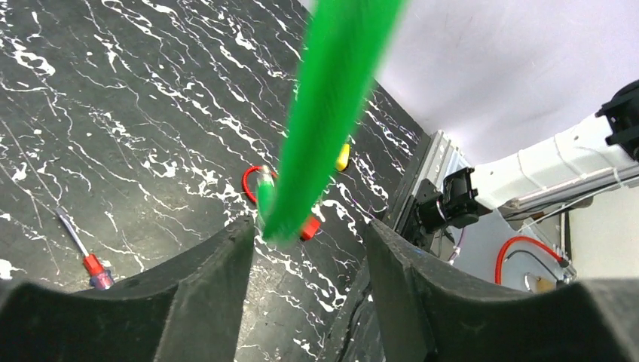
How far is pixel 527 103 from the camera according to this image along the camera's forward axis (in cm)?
71.0

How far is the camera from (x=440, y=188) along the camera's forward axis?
0.755 metres

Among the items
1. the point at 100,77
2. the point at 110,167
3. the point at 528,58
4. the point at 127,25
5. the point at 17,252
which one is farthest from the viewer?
the point at 528,58

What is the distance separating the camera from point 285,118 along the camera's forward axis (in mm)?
584

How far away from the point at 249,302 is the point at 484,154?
2.324 ft

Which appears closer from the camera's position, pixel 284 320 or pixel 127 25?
pixel 284 320

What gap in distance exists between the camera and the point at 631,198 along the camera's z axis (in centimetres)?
248.0

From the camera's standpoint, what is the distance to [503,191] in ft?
1.680

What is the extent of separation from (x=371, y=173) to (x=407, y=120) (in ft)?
0.754

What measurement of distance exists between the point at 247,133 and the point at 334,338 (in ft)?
1.108

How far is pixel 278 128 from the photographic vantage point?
1.862 feet

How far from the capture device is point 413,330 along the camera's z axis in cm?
7.9

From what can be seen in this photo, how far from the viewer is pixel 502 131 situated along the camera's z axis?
2.550 feet

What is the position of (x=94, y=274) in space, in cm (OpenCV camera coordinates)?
(-22.8, 9.4, 33.5)

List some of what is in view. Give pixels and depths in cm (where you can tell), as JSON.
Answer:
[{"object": "lock", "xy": [343, 157]}, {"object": "blue-handled screwdriver", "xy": [87, 256], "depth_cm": 33.7}]

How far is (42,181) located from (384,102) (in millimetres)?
657

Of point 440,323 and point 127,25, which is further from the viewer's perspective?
point 127,25

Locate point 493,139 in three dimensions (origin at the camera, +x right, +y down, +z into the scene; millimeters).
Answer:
(445, -111, 799)
